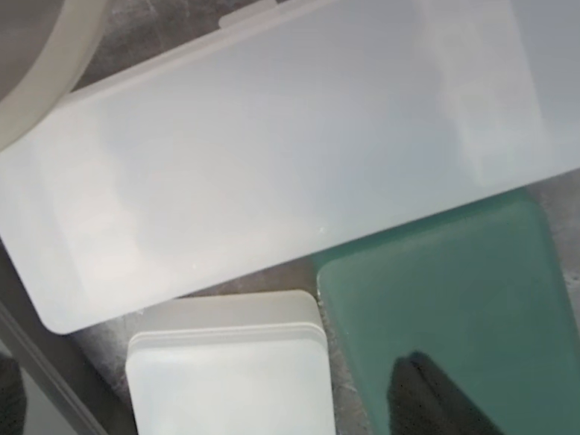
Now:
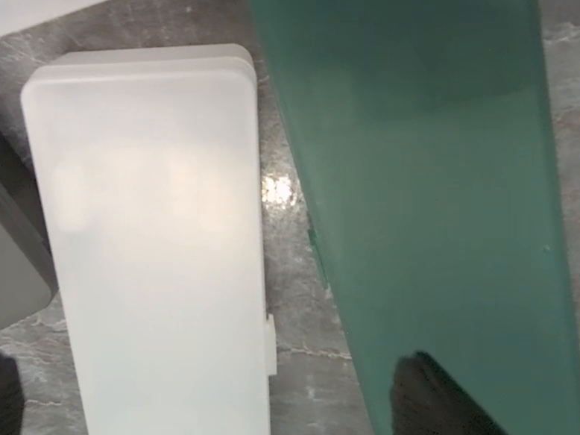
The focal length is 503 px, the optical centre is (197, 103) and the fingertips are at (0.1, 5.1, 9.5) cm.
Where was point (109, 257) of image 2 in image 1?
out of view
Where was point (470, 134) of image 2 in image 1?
[519, 387]
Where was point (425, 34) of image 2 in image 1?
[471, 310]
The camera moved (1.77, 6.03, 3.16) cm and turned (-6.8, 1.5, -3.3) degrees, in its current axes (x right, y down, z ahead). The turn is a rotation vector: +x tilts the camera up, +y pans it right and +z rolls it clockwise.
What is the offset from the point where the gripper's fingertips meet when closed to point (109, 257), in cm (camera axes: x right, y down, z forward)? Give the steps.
Match in image 1: out of view, so can't triangulate
Estimated depth ≈ 15.8 cm
Right of the camera ≈ -2.8 cm
Down from the camera ≈ 4.5 cm
From the fingertips = (right, down, depth) − fingertips = (-2.8, 4.5, 15.8) − (0.1, 5.1, 9.5) = (-2.9, -0.6, 6.3) cm
Between the fingers? no
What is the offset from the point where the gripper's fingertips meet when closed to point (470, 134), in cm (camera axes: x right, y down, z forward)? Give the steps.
Match in image 1: (519, 387)
Lens distortion: small, but non-square pixels can throw off triangulation
Estimated depth ≈ 13.5 cm
Right of the camera = (x − centre x) × depth / focal length = (470 − 197) × 13.5 / 503 = 7.3 cm
Down from the camera = (y − centre y) × depth / focal length = (134 − 103) × 13.5 / 503 = 0.8 cm
From the fingertips = (right, down, depth) − fingertips = (7.3, 0.8, 13.5) − (0.1, 5.1, 9.5) = (7.2, -4.3, 4.0) cm
Between the fingers? no
